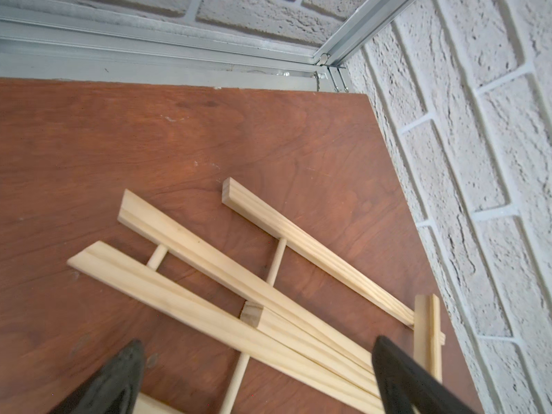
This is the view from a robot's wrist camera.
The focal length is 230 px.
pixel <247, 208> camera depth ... 17.0 cm
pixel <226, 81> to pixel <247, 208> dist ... 13.1 cm
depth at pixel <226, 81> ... 22.7 cm
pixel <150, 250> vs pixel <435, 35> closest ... pixel <150, 250>
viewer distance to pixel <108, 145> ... 13.1 cm
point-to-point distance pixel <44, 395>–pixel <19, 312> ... 3.5 cm
